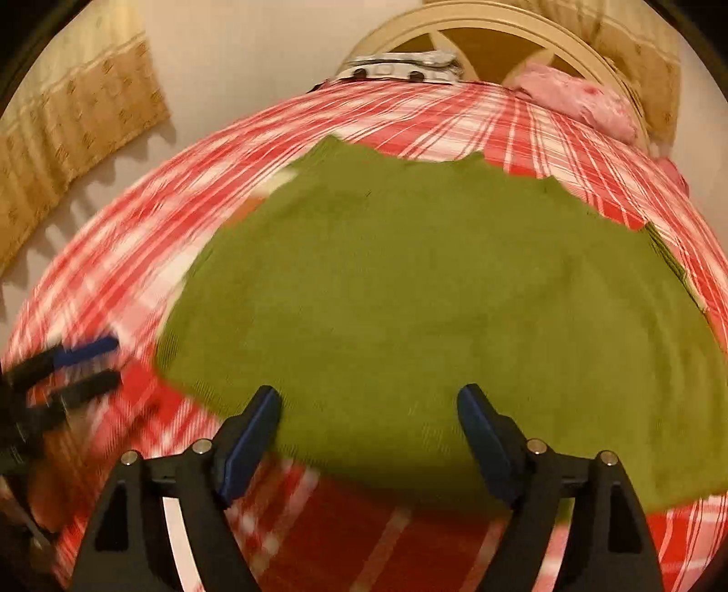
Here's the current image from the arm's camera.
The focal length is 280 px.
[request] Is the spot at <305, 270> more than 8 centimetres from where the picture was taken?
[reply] yes
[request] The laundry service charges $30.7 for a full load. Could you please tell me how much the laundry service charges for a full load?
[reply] The laundry service charges $30.7 for a full load.
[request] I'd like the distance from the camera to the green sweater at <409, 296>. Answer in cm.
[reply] 14 centimetres
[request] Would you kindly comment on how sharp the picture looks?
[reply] The picture looks somewhat soft and blurry, especially toward the left side.
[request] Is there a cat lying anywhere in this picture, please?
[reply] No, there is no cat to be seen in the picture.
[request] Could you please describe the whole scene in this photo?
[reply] A green garment is spread out on a bed with a red and white plaid cover. Pillows and a curved headboard are at the far end, and patterned curtains hang by the wall. Dark gripper fingers reach in from the bottom of the view.
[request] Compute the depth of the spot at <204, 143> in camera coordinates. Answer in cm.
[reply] 51 centimetres
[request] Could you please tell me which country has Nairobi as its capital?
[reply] Kenya
